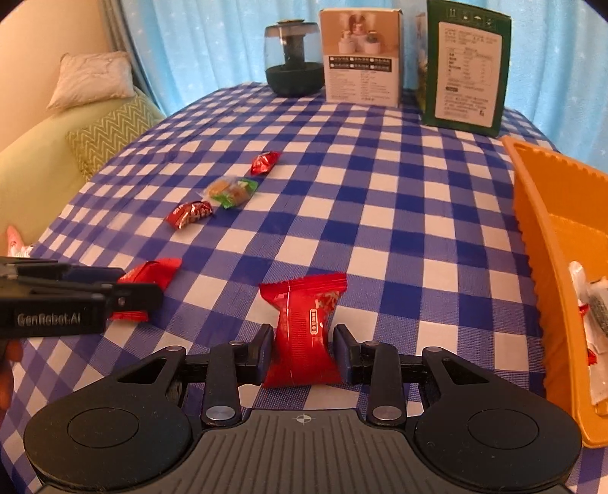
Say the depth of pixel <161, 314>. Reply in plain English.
I'd say 7.5 inches.
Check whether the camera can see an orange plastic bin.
Yes.
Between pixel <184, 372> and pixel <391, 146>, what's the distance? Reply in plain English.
Approximately 12.8 inches.
